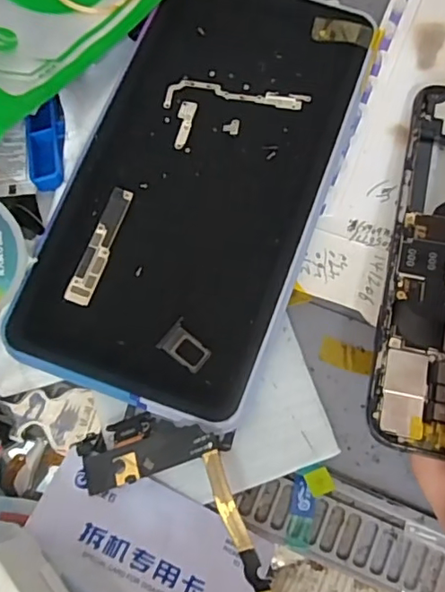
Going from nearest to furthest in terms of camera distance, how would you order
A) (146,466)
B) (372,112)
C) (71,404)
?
1. (146,466)
2. (71,404)
3. (372,112)

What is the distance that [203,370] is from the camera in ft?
0.677

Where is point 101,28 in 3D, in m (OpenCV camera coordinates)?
(-0.051, -0.113, 0.237)

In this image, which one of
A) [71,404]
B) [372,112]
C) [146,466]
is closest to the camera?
[146,466]

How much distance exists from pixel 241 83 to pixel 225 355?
0.121m

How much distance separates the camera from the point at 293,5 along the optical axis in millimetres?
241

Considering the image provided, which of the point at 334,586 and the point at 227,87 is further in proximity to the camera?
the point at 227,87

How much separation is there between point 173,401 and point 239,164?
10.3 centimetres

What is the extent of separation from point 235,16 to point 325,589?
241 millimetres

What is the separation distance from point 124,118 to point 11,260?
0.253ft

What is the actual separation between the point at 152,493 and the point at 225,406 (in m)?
0.043

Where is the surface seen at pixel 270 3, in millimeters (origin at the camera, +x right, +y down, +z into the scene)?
(21, -129, 243)

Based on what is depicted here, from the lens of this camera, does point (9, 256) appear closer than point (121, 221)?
Yes

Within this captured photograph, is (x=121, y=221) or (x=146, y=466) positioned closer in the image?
(x=146, y=466)

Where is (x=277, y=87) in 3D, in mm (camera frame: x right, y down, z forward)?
(24, -91, 239)

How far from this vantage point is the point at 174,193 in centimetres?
22.8

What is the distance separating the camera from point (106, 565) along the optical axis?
0.615ft

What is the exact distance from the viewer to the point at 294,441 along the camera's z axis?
20.4 cm

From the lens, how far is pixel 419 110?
0.750 ft

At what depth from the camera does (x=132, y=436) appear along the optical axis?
0.657 feet

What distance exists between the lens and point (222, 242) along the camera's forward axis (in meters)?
0.222

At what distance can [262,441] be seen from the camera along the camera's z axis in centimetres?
20.5

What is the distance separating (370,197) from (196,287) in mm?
83
